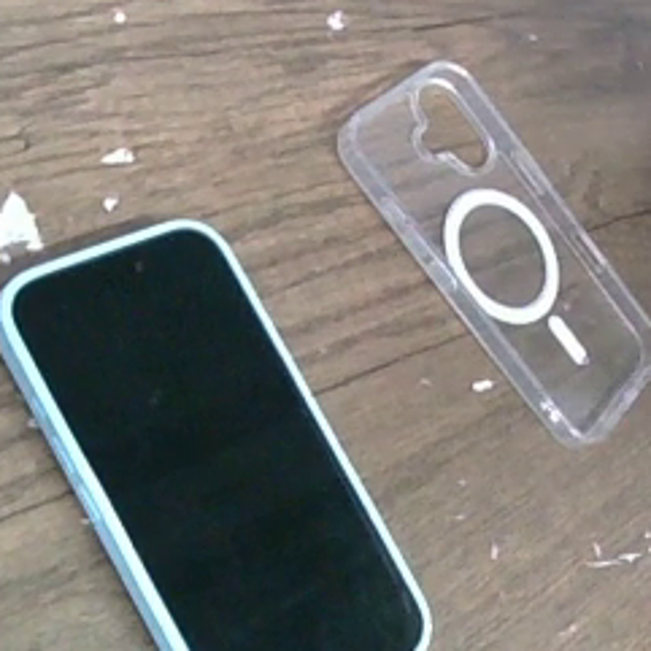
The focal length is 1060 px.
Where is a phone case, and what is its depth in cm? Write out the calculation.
Pixel: (492, 230)
Edge pixels: (387, 92), (625, 410)
Size in pixels = √((625 − 387)² + (410 − 92)²) = 397 px
Physical size ≈ 15.7 cm
Distance = focal length × physical size / size in pixels = 1060 × 15.7 / 397 = 41.9 cm
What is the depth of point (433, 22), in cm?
44.3
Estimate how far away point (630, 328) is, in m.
0.45
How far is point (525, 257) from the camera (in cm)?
42.4
